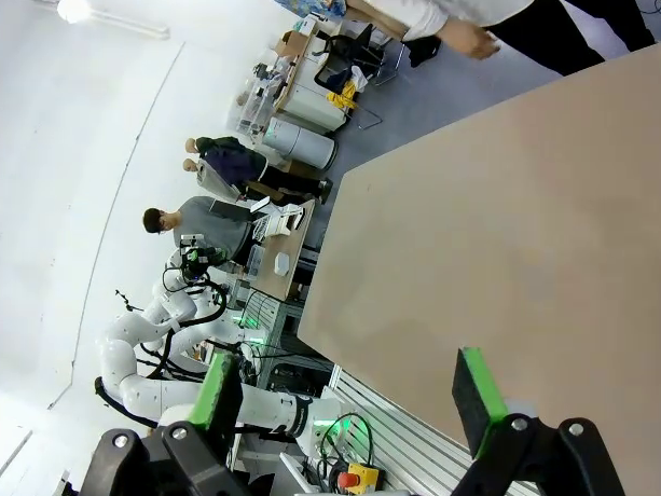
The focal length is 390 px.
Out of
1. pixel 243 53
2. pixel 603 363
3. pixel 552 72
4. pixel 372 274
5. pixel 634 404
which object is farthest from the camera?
pixel 243 53

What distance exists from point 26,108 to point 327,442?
461.8cm

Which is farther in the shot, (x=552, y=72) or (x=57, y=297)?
(x=57, y=297)

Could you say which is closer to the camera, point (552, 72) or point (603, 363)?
point (603, 363)

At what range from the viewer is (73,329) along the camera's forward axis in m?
3.638

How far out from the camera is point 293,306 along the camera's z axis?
2.138 meters

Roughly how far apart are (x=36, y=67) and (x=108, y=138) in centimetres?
139.1

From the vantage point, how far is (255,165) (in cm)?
380.1

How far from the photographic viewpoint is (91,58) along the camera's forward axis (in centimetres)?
352.3

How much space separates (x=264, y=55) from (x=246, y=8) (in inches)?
32.32

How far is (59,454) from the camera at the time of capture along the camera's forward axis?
9.382 ft

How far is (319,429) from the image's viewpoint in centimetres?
105.6

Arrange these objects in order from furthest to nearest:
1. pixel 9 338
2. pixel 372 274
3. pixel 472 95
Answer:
pixel 9 338, pixel 472 95, pixel 372 274

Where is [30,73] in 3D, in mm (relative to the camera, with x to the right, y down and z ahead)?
(-3458, -2029, 3201)

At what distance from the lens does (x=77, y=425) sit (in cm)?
340.4

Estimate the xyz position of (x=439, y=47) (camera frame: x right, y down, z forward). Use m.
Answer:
(0.940, -1.738, 2.984)

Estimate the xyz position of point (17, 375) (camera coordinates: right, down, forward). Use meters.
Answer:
(-3.636, 1.461, 3.289)

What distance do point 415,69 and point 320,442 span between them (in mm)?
3266

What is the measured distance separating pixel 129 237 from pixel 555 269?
13.931 ft

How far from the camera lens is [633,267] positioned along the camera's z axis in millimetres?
350

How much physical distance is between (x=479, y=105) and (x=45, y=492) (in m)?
4.718

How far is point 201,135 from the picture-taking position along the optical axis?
4.152 meters
